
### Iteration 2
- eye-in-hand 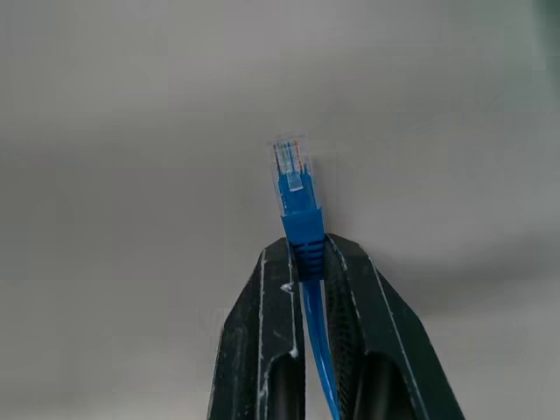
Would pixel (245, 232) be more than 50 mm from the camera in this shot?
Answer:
Yes
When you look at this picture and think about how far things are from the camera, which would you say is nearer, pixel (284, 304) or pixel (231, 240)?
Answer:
Pixel (284, 304)

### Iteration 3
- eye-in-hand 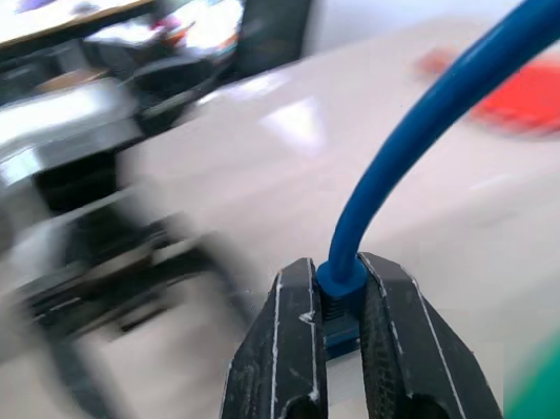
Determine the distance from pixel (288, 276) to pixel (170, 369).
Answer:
180 mm
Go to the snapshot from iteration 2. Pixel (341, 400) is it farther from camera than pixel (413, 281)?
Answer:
No
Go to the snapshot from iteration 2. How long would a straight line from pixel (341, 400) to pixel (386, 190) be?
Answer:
64 mm
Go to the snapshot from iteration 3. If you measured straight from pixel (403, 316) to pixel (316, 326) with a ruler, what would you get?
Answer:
15 mm
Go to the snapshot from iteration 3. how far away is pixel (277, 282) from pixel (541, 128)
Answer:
406 mm
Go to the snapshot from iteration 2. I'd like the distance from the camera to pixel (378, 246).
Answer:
110 mm
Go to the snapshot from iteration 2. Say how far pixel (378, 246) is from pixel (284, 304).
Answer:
54 mm
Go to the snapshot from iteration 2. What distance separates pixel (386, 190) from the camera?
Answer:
111 mm
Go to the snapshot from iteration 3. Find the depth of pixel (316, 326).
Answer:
68 mm
